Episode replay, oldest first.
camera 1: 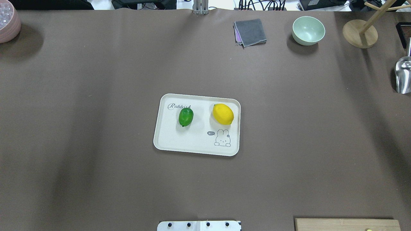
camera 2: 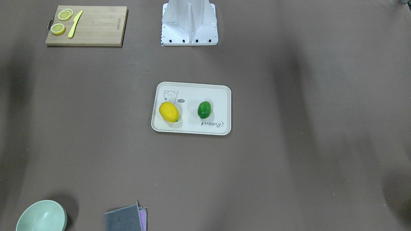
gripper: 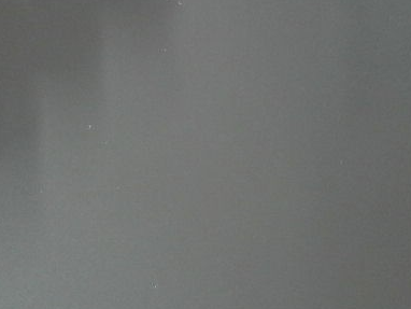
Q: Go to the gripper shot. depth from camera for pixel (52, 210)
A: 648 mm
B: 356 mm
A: B
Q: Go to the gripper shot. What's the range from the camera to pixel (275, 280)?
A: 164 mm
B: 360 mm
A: B
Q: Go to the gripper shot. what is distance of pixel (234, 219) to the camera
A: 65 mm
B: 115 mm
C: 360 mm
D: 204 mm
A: C
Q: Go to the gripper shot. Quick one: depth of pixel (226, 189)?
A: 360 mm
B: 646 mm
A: A
